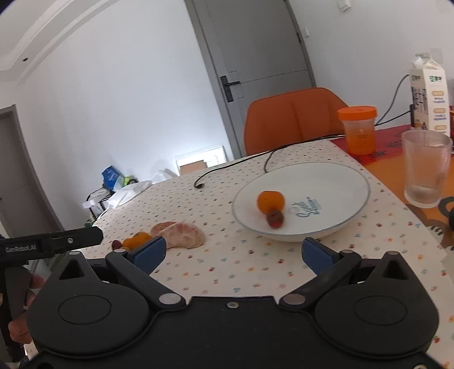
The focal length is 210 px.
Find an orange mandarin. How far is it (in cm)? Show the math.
Pixel: (270, 200)
Endpoints: (256, 202), (284, 202)
Size in the image = 284 - 256 = 28 px
Actual size ≈ 4.2 cm
Depth = focal length · actual size / size in the image = 210 · 4.2 / 28 = 31.5 cm
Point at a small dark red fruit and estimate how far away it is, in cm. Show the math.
Pixel: (275, 218)
Endpoints: (272, 210), (278, 228)
Size in the image = √((278 - 272)² + (228 - 210)²) = 19 px
Actual size ≈ 2.7 cm
Depth = focal length · actual size / size in the image = 210 · 2.7 / 19 = 29.8 cm
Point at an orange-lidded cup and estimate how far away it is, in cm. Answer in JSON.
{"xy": [359, 128], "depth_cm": 41.4}
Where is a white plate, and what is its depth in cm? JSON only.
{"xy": [335, 181], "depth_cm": 33.0}
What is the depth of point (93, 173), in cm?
201.1
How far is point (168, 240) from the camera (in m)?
0.332
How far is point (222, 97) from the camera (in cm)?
170.2
